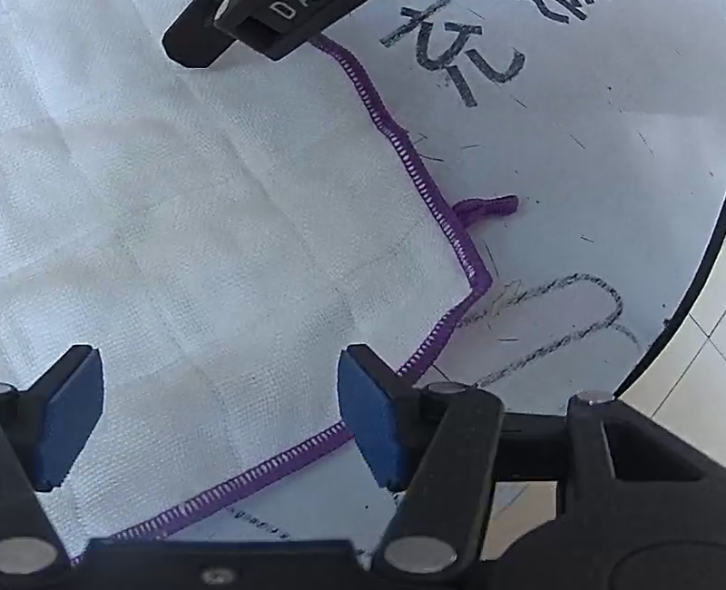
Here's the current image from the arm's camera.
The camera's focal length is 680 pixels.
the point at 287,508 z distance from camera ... 18.2 cm
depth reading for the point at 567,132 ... 24.2 cm
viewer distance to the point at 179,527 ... 17.2 cm
